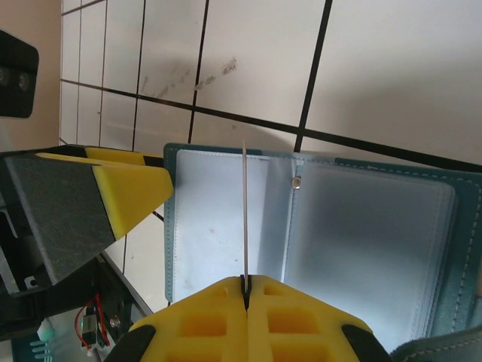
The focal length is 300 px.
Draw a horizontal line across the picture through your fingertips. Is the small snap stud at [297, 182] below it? no
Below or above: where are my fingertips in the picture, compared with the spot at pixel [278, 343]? above
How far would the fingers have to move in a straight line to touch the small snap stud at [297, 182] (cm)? 7 centimeters
